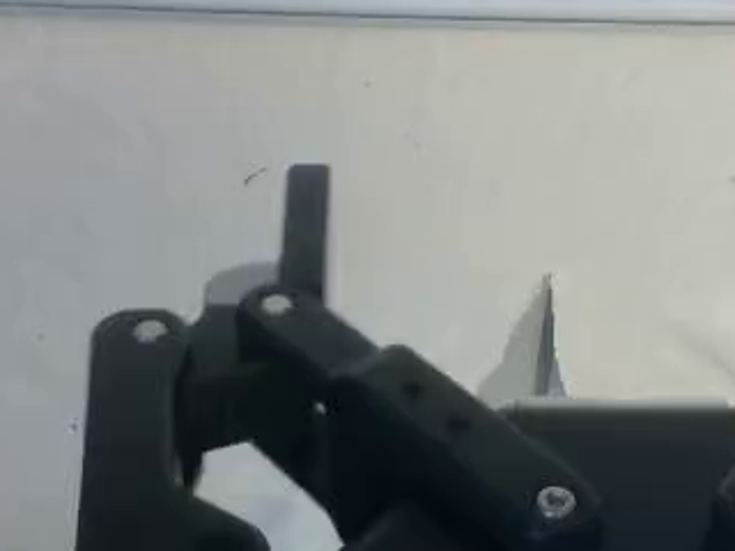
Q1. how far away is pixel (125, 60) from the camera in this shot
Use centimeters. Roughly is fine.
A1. 61 centimeters.

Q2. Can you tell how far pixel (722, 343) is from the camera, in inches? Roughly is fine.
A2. 28 inches.

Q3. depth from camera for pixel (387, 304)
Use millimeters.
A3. 709 millimeters.

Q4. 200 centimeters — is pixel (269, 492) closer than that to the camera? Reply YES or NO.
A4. YES.

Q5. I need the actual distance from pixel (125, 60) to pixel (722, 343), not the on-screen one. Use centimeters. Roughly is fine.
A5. 33 centimeters.

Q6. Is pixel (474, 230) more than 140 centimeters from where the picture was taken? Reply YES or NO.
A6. NO.

